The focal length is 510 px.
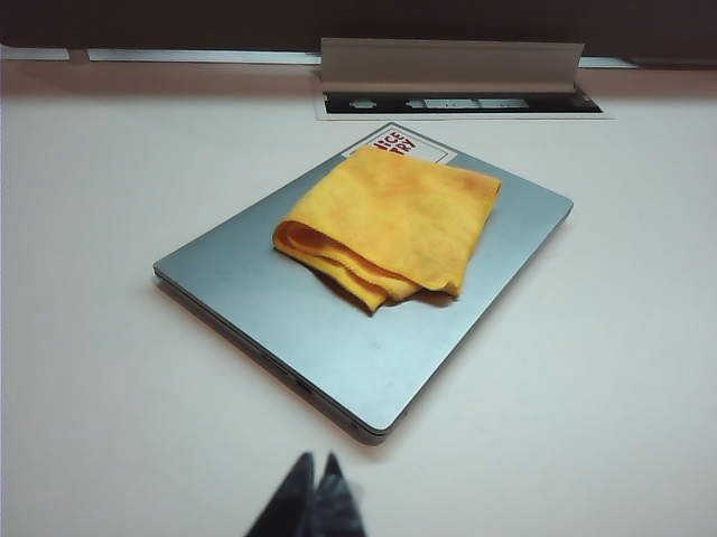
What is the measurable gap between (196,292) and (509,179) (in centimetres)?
32.5

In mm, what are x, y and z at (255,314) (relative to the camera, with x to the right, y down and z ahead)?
(-81, 33, 369)

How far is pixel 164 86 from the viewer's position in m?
0.648

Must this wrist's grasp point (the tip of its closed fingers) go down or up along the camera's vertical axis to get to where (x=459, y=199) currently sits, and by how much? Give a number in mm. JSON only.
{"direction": "up", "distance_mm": 100}

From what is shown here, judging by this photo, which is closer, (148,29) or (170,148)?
(170,148)

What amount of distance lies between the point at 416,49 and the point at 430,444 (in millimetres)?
542

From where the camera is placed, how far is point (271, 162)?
0.546 m

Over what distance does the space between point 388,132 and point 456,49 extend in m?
0.212

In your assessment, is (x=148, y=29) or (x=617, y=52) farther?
(x=617, y=52)

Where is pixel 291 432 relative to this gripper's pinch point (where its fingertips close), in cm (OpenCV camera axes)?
(-4.0, 6.7, 23.5)

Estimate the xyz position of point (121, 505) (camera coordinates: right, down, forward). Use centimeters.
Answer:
(-14.0, 13.4, 29.1)

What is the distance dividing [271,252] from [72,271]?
0.161 meters

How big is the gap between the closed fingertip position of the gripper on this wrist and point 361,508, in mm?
229

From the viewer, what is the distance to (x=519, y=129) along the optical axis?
64.1 centimetres

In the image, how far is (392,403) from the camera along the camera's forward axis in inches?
12.83

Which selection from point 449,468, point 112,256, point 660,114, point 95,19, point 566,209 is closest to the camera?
point 449,468

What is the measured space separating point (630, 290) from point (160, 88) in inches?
22.90

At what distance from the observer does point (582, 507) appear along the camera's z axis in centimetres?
31.0

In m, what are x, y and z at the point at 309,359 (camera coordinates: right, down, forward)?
(-0.040, 0.061, 0.345)

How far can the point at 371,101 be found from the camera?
0.666 meters

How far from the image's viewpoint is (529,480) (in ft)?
1.047

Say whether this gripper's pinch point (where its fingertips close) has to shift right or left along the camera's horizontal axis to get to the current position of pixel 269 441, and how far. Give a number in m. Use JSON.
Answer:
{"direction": "left", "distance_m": 0.053}

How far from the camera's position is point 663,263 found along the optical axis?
0.477m

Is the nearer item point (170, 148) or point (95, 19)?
point (170, 148)

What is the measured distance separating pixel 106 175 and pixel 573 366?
0.463 metres

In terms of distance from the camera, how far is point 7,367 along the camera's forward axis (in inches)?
13.68

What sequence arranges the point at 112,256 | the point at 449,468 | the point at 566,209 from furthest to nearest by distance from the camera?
the point at 566,209 → the point at 112,256 → the point at 449,468
